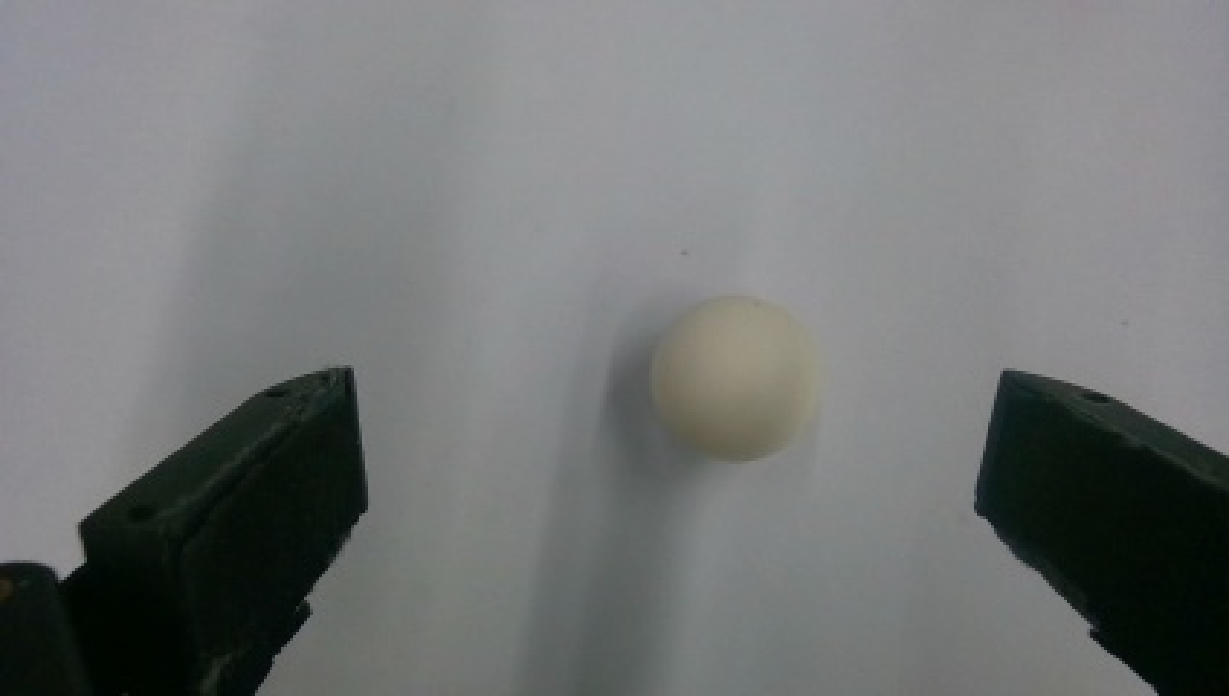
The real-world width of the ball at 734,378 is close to 0.041 m.
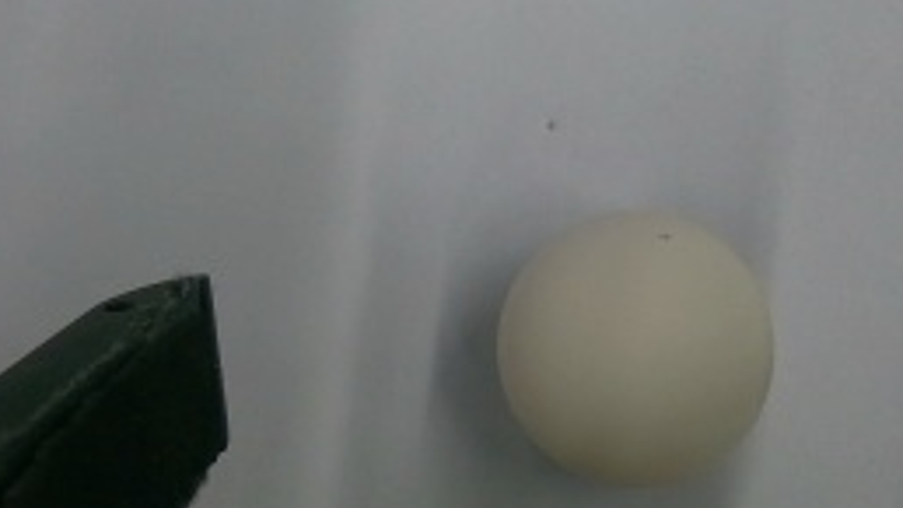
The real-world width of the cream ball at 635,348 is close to 0.039 m.
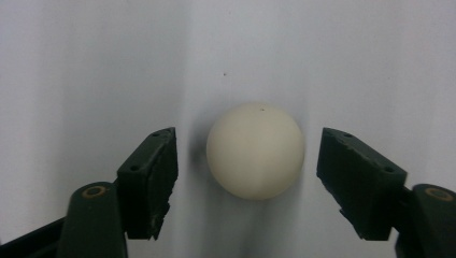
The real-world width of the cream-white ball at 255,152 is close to 0.039 m.
